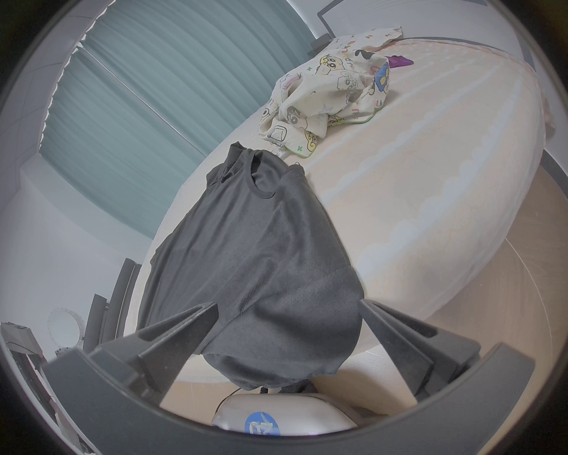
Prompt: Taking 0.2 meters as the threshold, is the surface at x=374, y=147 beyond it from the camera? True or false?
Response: false

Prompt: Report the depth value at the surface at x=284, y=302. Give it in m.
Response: around 0.107 meters

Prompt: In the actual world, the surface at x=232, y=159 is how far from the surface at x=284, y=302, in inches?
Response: around 14.9 inches

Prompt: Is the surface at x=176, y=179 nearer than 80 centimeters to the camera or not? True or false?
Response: false

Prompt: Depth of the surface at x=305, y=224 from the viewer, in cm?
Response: around 12.8 centimeters

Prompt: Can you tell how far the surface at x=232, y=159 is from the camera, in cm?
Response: around 37.2 centimeters

